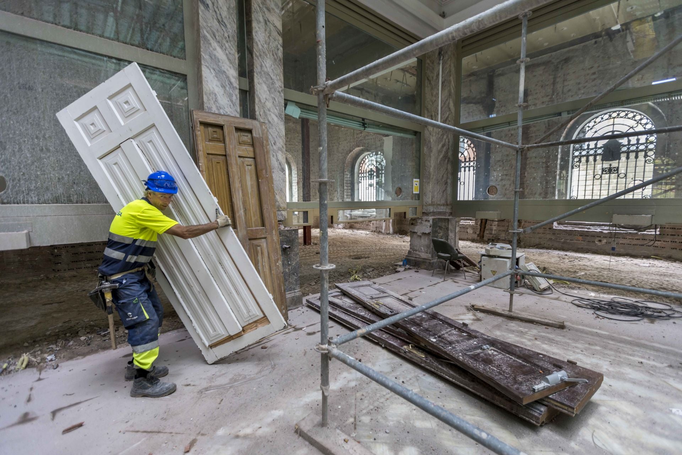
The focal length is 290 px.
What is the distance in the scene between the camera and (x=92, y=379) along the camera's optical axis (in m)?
2.39

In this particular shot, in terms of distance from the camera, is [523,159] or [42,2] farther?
[523,159]

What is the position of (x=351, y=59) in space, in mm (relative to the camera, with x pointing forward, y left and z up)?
(5047, -190, 2951)

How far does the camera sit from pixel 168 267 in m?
2.47

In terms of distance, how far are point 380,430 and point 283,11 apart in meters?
5.06

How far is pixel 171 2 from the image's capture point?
3100 mm

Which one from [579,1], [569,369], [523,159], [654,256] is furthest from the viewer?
[654,256]

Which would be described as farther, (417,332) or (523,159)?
(523,159)

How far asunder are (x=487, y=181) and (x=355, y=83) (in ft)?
10.3

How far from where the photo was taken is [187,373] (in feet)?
8.06

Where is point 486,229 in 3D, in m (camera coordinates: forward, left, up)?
(11.51, -5.82, -0.08)

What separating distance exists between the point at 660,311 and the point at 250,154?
5573 mm

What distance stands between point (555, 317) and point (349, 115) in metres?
4.16

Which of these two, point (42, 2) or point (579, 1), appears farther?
point (579, 1)

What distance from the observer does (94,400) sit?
2.13 m

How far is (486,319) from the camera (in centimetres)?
357

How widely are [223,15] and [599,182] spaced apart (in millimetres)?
6675

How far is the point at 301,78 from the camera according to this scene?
426cm

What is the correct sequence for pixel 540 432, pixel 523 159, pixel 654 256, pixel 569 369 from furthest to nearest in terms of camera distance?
pixel 654 256 → pixel 523 159 → pixel 569 369 → pixel 540 432

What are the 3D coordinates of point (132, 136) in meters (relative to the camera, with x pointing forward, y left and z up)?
(2.37, 1.72, 0.75)

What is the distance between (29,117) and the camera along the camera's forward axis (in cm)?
252

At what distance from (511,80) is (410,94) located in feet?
6.18

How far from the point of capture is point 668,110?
13.0 feet
